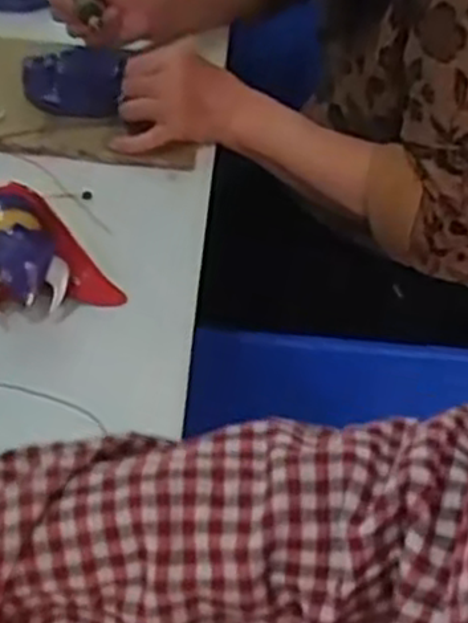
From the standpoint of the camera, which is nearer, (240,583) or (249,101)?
(240,583)

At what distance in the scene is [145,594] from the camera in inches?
13.93

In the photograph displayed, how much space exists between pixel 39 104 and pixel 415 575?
612 millimetres

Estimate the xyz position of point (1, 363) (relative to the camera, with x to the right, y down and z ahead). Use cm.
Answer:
(-15.9, 3.6, 61.9)

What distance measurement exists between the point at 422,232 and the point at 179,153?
22.1 cm

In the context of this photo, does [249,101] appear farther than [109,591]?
Yes

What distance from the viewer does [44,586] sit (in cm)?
35.6

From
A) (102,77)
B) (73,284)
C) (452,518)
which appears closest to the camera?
(452,518)

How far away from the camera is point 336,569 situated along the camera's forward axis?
1.145 ft

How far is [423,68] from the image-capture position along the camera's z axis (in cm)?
72.7

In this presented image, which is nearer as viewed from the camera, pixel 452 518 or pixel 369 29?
pixel 452 518

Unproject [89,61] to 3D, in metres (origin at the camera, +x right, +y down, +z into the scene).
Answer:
(-0.129, -0.222, 0.816)

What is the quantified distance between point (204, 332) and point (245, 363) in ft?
0.156

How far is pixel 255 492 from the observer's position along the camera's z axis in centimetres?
35.6

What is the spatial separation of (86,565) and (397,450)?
0.132 metres

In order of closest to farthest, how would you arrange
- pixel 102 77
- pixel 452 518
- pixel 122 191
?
pixel 452 518
pixel 122 191
pixel 102 77

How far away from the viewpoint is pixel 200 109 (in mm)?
782

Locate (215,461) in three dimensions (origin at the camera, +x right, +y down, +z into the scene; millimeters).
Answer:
(-8, 61, 367)

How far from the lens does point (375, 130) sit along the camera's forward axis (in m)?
0.859

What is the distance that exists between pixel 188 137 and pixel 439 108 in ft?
0.692

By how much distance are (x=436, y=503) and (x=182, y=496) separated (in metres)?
0.097

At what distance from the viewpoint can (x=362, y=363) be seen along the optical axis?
2.716 ft

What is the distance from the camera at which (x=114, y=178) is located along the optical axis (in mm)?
751
